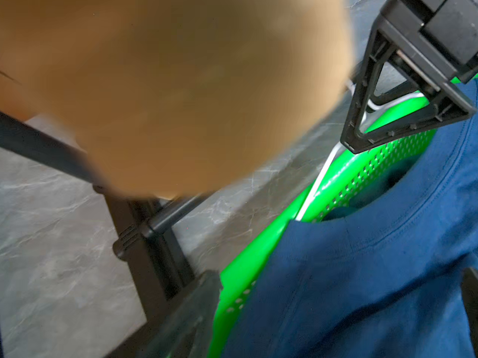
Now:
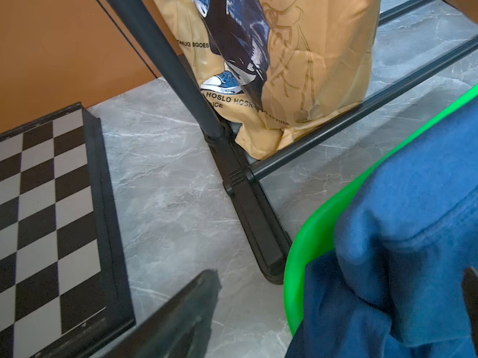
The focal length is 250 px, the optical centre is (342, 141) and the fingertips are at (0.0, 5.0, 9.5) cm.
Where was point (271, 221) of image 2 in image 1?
[174, 288]
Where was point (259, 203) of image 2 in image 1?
[161, 265]
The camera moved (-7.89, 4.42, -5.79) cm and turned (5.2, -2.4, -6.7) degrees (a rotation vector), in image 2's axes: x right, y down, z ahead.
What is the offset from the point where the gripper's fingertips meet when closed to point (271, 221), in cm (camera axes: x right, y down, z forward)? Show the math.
In image 1: (174, 288)
Lens distortion: small
With the camera's turn undone = (174, 288) rotated by (-5.2, 2.4, 6.7) degrees = (162, 294)
Disparity in x = 162 − 271 = -109 px
Pixels from centre = 162 − 342 = -180 px
Depth = (focal length × move right − pixels from centre × move ahead) ÷ disparity = (250 × (-7.89) − (-180) × (-5.79)) ÷ (-109) = (-1972.5 − 1042.2) ÷ (-109) = -3014.7 ÷ (-109) = 27.7 cm
Right of the camera ≈ -7.9 cm
Down from the camera ≈ 8.3 cm
Offset = (right, down, depth) − fingertips = (-7.9, 8.3, 27.7) − (0.0, 5.0, 9.5) = (-7.9, 3.3, 18.2) cm
Between the fingers? no
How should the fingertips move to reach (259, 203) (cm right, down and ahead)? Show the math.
In image 1: (161, 265)
Lens distortion: small
With the camera's turn undone = (161, 265) rotated by (-5.2, 2.4, 6.7) degrees = (154, 268)
Disparity in x = 154 − 259 = -105 px
Pixels from centre = 154 − 342 = -188 px
Depth = (focal length × move right − pixels from centre × move ahead) ÷ disparity = (250 × (-7.89) − (-188) × (-5.79)) ÷ (-105) = (-1972.5 − 1088.52) ÷ (-105) = -3061.02 ÷ (-105) = 29.2 cm
Right of the camera ≈ -9.6 cm
Down from the camera ≈ 6.8 cm
Offset = (right, down, depth) − fingertips = (-9.6, 6.8, 29.2) − (0.0, 5.0, 9.5) = (-9.6, 1.8, 19.7) cm
Between the fingers? no
